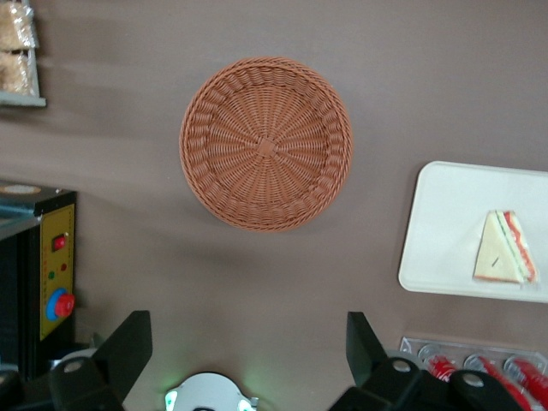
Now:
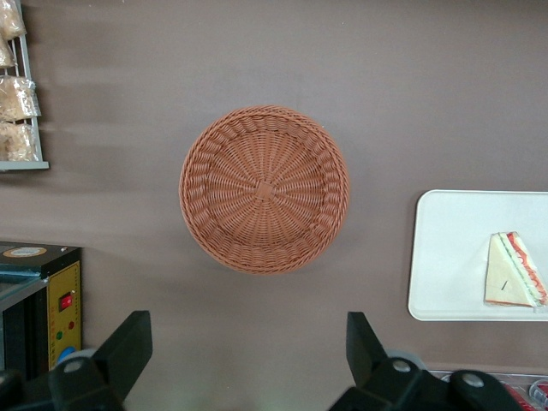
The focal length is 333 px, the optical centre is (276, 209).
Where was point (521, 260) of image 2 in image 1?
[514, 239]
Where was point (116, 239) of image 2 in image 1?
[112, 185]
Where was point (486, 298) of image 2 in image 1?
[476, 273]
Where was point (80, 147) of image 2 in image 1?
[80, 87]
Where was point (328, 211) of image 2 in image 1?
[328, 173]
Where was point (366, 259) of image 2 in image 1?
[362, 225]
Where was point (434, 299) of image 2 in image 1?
[425, 270]
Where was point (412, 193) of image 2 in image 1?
[414, 162]
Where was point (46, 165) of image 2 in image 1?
[43, 102]
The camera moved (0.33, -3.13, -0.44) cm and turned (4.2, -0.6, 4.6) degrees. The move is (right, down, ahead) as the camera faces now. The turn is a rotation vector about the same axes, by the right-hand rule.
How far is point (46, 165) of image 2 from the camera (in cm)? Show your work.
Match in image 1: (43, 102)
Lens distortion: small
With the camera's turn undone = (43, 102) rotated by (-4.2, 0.6, -4.6) degrees = (46, 147)
Shift in y = 147 - 165 = -18 px
Pixels from centre = 147 - 209 = -62 px
Depth = (focal length * move down - pixels from centre * move ahead) / shift = (333 * (-3.13) - (-62) * (-0.44)) / (-18) = (-1042.29 - 27.28) / (-18) = -1069.57 / (-18) = 59.4 cm
